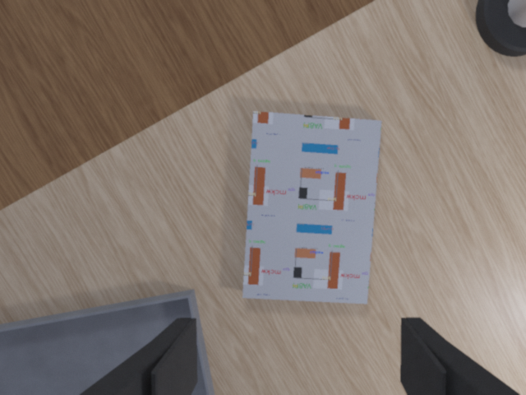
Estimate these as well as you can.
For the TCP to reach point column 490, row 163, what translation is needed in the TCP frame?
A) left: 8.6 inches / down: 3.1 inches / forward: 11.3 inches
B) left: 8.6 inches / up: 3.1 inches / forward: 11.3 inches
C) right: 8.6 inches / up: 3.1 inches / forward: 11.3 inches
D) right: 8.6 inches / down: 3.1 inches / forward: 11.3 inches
C
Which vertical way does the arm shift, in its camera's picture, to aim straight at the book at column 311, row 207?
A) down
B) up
B
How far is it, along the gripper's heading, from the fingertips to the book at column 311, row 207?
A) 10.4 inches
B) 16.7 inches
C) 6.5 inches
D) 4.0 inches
A
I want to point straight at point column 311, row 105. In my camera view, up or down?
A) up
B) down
A
